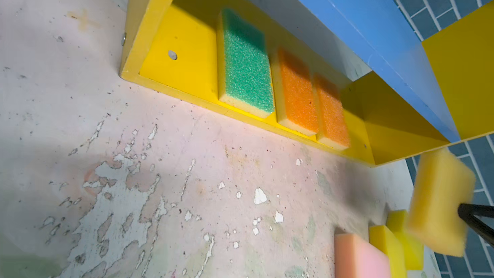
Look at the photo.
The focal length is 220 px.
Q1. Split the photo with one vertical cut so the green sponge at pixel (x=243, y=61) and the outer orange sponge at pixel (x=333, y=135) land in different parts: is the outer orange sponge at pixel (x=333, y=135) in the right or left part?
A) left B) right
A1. B

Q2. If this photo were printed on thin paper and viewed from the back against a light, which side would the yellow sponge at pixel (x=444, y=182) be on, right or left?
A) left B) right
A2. A

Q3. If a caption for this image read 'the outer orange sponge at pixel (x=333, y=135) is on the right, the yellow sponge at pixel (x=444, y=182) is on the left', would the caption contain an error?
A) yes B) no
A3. A

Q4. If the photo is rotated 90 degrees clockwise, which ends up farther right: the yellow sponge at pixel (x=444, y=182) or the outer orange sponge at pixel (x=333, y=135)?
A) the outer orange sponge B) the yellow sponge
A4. A

